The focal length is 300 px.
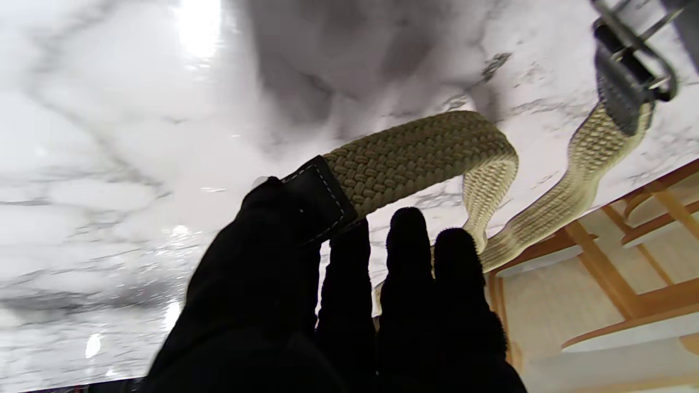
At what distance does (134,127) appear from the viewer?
0.128m

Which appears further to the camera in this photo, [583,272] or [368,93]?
[583,272]

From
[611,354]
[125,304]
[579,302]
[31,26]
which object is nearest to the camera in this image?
[31,26]

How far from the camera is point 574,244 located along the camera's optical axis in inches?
16.35

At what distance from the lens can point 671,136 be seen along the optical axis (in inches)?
8.66

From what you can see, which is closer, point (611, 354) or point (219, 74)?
point (219, 74)

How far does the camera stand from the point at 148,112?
0.404ft

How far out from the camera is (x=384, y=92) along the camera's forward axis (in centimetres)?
13.8

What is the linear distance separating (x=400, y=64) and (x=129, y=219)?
0.588 feet

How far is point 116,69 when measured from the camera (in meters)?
0.106

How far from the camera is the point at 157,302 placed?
316mm

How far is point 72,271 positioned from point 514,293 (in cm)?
53.7

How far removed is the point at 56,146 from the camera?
0.420 feet

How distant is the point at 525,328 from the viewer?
43.7cm

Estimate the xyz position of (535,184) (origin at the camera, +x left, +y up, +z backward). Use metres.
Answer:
(-0.160, 0.020, -0.246)

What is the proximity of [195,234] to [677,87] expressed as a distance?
264mm

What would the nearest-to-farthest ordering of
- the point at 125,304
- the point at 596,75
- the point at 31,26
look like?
the point at 31,26 < the point at 596,75 < the point at 125,304

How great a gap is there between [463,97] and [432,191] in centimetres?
8.8

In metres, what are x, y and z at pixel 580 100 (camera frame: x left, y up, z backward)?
(-0.134, 0.062, -0.167)

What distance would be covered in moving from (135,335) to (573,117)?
1.754 feet

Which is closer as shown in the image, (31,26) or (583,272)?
(31,26)

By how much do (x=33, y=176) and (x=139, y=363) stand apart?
621 millimetres

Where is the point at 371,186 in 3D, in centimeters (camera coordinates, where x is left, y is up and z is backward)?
(-0.9, 0.7, -9.8)
